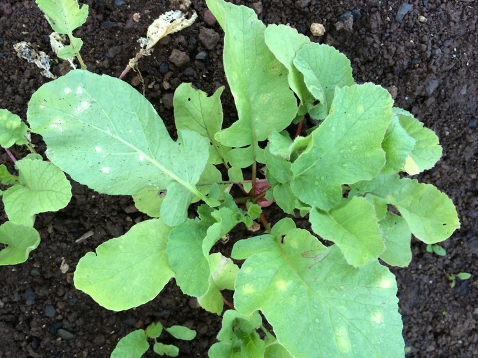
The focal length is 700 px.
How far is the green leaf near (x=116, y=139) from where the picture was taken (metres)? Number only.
0.418

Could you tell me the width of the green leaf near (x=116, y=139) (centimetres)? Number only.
6.2

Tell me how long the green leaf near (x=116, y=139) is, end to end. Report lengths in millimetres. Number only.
120

